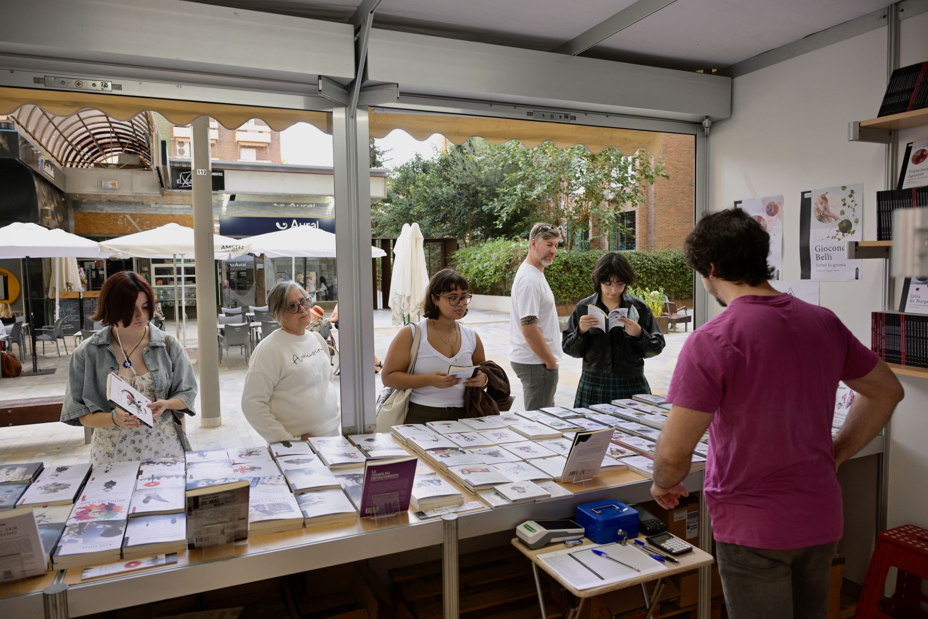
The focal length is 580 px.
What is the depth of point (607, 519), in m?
2.055
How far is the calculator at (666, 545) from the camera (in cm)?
198.9
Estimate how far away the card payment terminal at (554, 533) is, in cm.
200.8
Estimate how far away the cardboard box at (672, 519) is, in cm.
250.4
